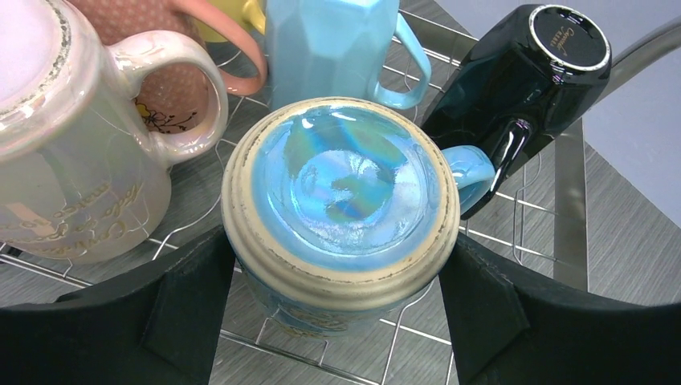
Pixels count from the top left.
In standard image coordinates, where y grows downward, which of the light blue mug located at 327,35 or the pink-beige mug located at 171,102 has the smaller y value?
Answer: the light blue mug
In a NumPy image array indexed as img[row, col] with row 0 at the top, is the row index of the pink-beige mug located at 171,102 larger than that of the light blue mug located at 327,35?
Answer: yes
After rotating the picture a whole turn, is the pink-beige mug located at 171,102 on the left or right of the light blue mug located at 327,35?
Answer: left
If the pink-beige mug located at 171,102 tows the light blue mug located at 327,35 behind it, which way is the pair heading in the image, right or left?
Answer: left
